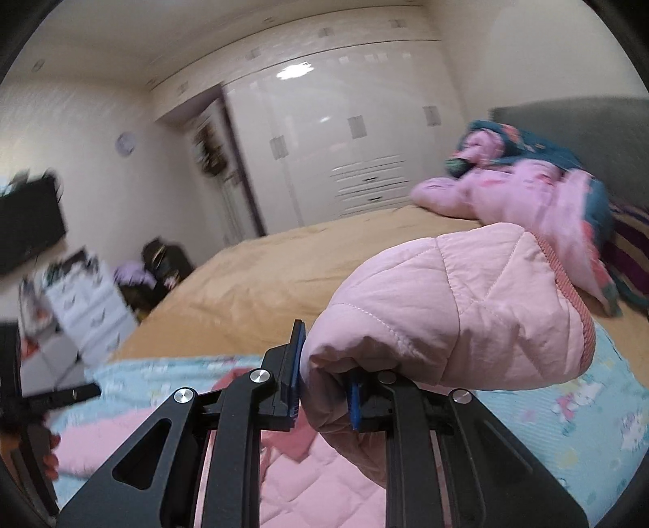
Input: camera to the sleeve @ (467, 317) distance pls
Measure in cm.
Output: About 8.9 centimetres.
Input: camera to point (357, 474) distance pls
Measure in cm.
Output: About 21.5 centimetres.
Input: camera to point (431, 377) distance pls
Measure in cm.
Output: About 8.2 centimetres.
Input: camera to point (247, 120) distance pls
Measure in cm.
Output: About 217.5 centimetres.
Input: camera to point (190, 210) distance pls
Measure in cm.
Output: About 286.0 centimetres.
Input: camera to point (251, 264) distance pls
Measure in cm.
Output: About 119.9 centimetres.
